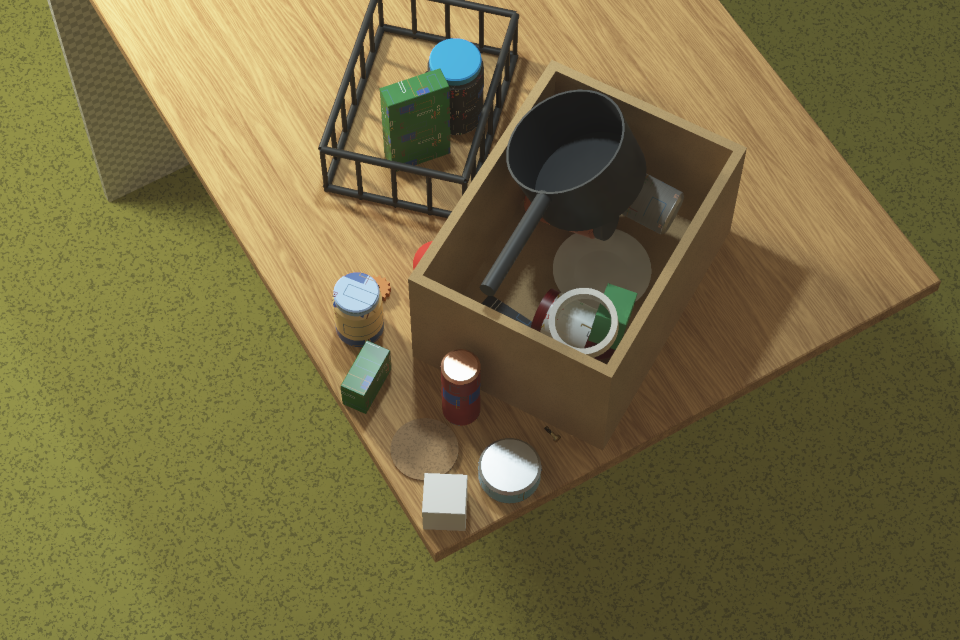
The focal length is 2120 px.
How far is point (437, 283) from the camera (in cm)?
278.0
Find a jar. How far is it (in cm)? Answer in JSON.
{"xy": [461, 81], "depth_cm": 303.2}
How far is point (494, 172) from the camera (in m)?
2.884
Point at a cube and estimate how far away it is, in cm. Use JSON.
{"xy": [445, 502], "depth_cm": 280.8}
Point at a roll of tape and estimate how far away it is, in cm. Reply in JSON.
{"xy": [585, 294], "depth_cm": 284.5}
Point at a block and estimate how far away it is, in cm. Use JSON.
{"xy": [604, 317], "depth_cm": 285.4}
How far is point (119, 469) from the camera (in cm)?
393.0
